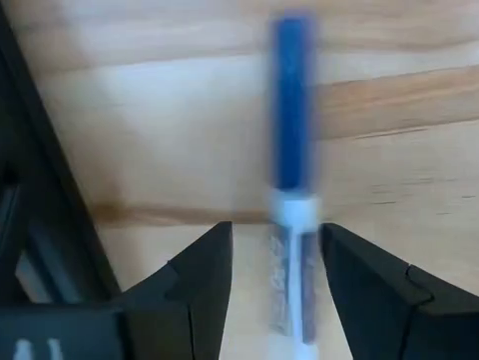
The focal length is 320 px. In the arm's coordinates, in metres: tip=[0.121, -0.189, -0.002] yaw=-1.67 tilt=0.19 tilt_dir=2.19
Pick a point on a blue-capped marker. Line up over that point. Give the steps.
Blue-capped marker: at (288, 200)
Spot straight below the gripper: (285, 230)
Offset right in the image ≈ 0.001 m
Offset up in the image ≈ 0.013 m
Image right, in the arm's axes = (cos(yaw), sin(yaw)) = (cos(-1.67), sin(-1.67)) = (-0.099, -0.995)
Image up, in the arm's axes = (-sin(yaw), cos(yaw)) = (0.995, -0.099)
Move = offset right × image right + offset up × image up = 0.001 × (-0.099, -0.995) + 0.013 × (0.995, -0.099) = (0.013, -0.002) m
New position = tip + move = (0.121, -0.189) + (0.013, -0.002) = (0.134, -0.191) m
Distance to move = √(0.013² + (-0.002)²) = 0.013 m
Lined up before the move (within 0.02 m)? 0.013 < 0.02, so yes
